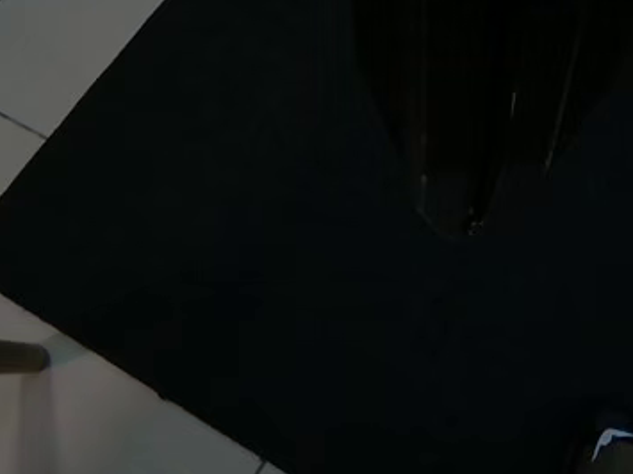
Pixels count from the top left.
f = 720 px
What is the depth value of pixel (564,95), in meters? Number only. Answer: 0.071
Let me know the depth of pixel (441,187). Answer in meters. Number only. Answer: 0.085
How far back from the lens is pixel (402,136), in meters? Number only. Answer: 0.082
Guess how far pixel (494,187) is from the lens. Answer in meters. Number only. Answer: 0.084
